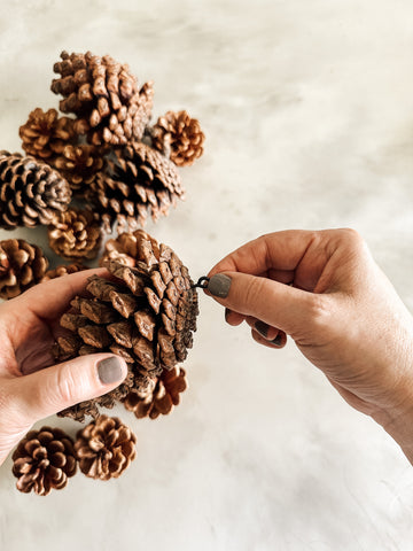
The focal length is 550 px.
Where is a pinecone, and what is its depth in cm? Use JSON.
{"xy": [133, 321], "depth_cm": 28.2}
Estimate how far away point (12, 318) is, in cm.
33.1
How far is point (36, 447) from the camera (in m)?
0.365
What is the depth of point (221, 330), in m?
0.415
